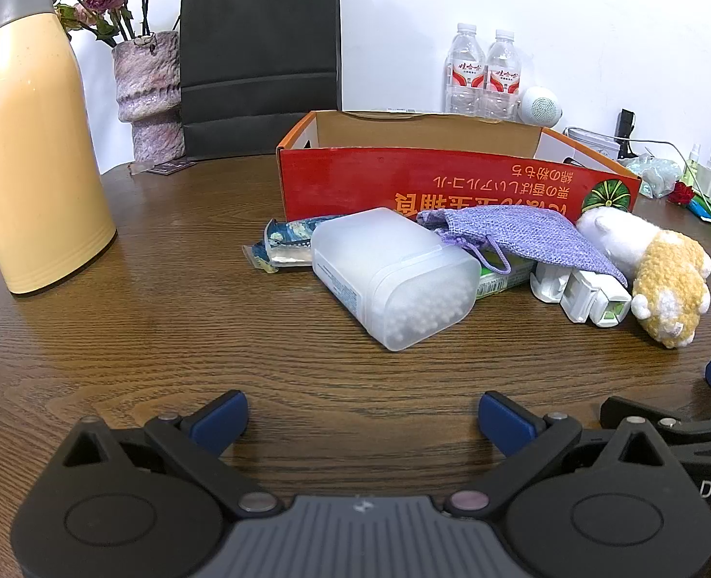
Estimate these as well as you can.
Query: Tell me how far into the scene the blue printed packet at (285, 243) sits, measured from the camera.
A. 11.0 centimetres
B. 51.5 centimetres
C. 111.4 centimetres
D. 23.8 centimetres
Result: D. 23.8 centimetres
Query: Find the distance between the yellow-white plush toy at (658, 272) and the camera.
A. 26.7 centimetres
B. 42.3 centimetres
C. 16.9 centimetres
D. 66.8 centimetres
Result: C. 16.9 centimetres
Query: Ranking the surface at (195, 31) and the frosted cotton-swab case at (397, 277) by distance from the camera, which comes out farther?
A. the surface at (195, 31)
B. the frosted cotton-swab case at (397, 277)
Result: A. the surface at (195, 31)
